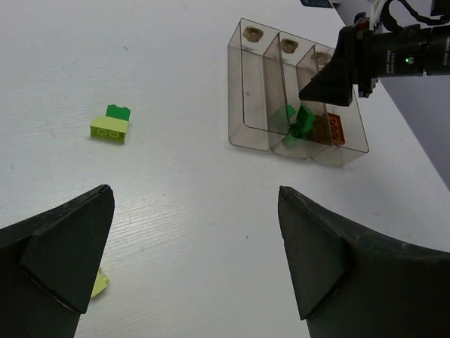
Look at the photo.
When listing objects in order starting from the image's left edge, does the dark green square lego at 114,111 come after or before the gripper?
before
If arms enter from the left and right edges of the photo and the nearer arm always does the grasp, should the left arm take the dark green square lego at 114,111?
yes
